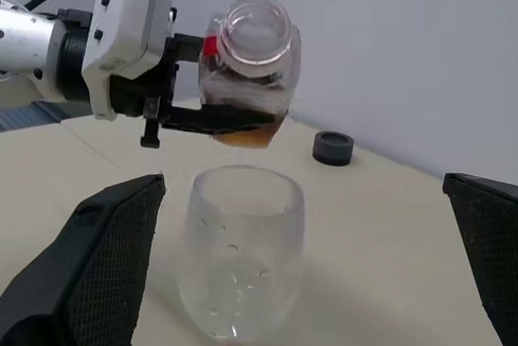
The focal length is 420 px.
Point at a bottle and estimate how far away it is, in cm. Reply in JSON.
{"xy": [250, 58], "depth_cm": 22.0}
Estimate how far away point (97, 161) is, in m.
0.577
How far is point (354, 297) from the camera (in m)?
0.369
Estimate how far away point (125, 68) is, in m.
0.227
